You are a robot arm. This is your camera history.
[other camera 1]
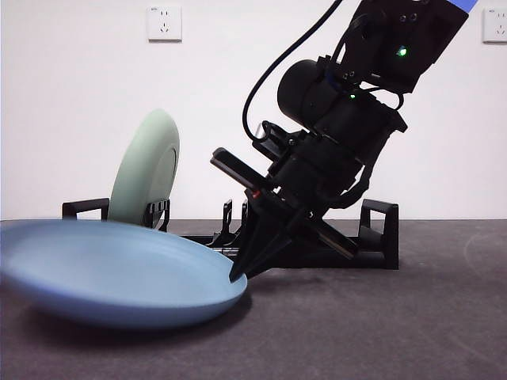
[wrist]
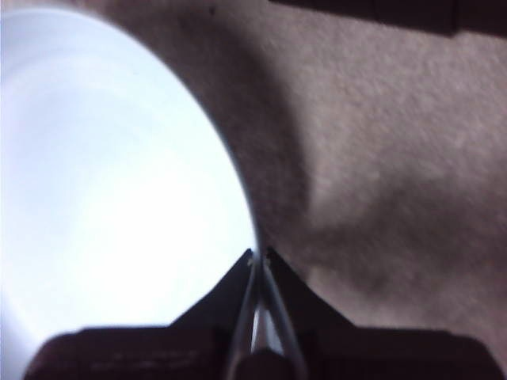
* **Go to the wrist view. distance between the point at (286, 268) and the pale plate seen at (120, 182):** 10.3 cm
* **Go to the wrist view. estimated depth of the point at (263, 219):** 14.6 cm
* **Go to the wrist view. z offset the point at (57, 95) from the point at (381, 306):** 5.5 cm
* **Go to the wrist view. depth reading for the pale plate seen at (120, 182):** 17.5 cm
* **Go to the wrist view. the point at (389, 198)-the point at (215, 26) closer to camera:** the point at (389, 198)
